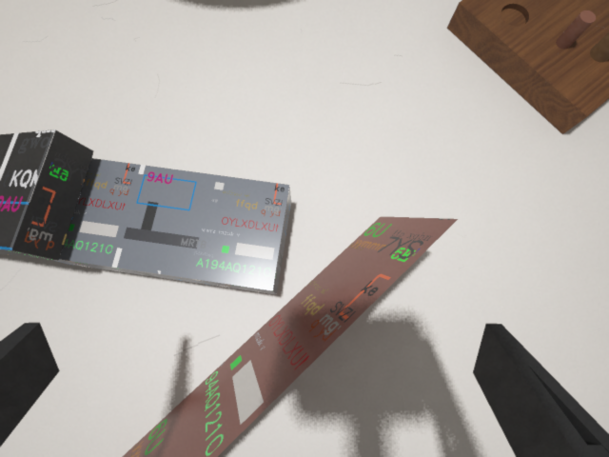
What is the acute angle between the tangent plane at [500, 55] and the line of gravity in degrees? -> 0
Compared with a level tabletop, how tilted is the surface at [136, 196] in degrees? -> 0
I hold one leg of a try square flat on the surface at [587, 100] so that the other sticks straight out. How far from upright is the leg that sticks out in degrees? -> 0
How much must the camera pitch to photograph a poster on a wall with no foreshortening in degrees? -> 75
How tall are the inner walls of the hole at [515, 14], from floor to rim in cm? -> 0.3
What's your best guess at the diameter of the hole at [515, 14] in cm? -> 1.4
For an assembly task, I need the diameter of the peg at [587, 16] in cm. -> 0.7
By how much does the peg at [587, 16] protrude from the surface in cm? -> 1.6
